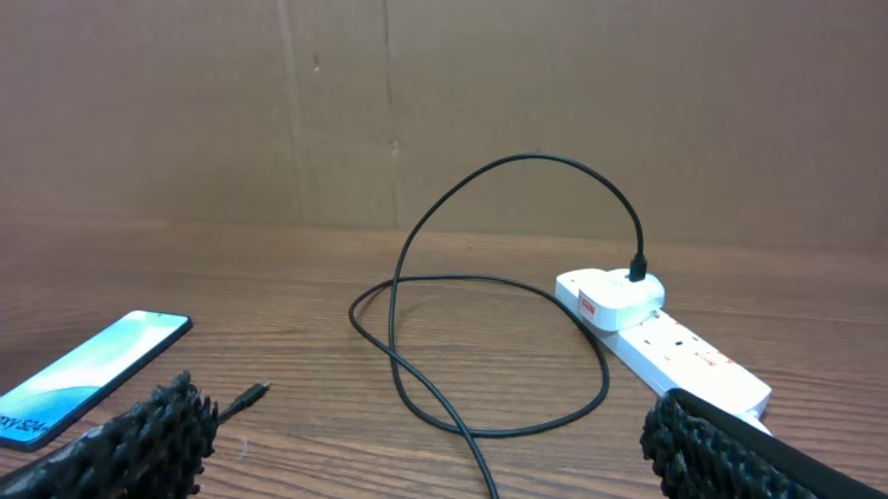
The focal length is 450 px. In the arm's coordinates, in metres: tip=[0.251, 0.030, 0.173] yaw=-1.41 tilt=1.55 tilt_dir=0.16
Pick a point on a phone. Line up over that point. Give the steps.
Phone: pixel (47, 402)
Going straight down, the gripper lands: below the picture
Error right in the picture ≈ -0.306 m
Error up in the picture ≈ 0.185 m
Picture right, in the arm's axes = (cos(yaw), sin(yaw)) = (cos(-1.41), sin(-1.41)) = (0.160, -0.987)
Picture up, in the arm's axes = (-sin(yaw), cos(yaw)) = (0.987, 0.160)
Move = error right × picture right + error up × picture up = -0.306 × (0.160, -0.987) + 0.185 × (0.987, 0.160) = (0.134, 0.332) m
New position = tip + move = (0.251, 0.030) + (0.134, 0.332) = (0.385, 0.362) m
Length of the move = √(0.134² + 0.332²) = 0.358 m
Already lined up (within 0.02 m)? 0.358 ≥ 0.02, so no
